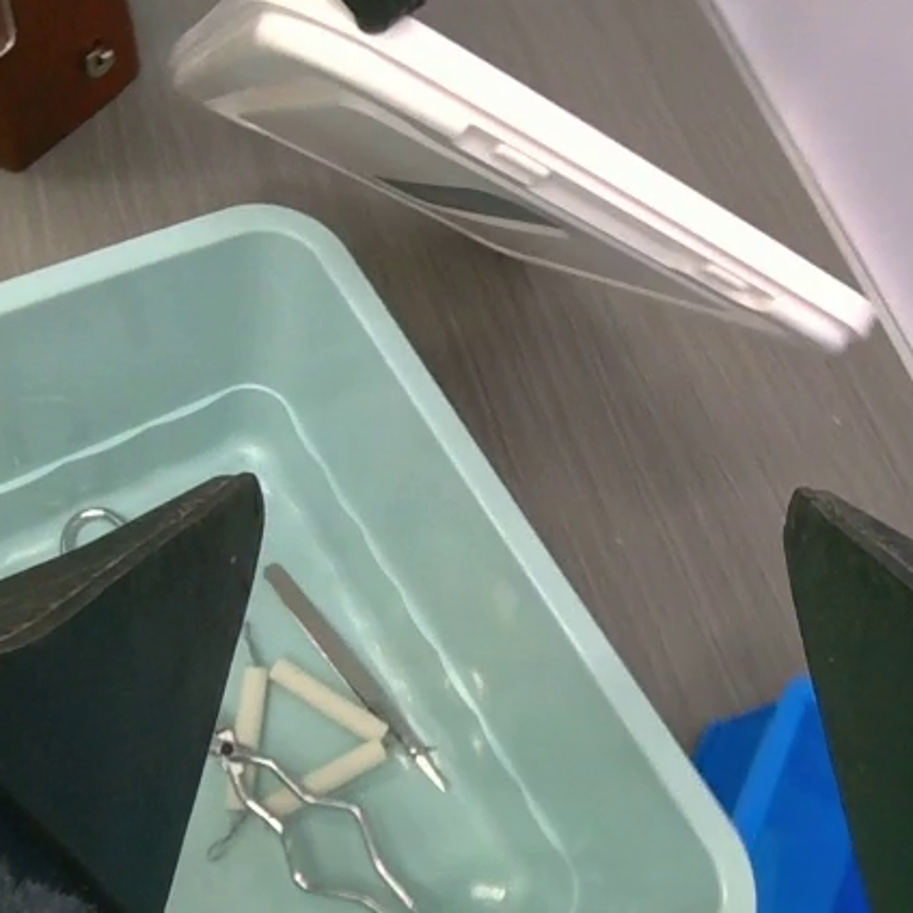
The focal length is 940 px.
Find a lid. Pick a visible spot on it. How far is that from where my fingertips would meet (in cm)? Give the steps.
Where the fingertips would meet: at (514, 503), depth ≈ 14.9 cm
Lid: at (385, 104), depth ≈ 22.4 cm
Forward = object depth - fingertip depth = 22.4 - 14.9 = 7.5 cm
Right of the fingertips ≈ -3.3 cm
Down from the fingertips ≈ -8.8 cm
Distance = √(forward² + right² + down²) = √(7.5² + (-3.3)² + (-8.8)²) = 12.0 cm
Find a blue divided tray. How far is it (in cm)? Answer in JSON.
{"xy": [760, 752], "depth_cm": 35.9}
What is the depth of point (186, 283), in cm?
32.9
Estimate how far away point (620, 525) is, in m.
0.480
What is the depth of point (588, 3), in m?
0.667
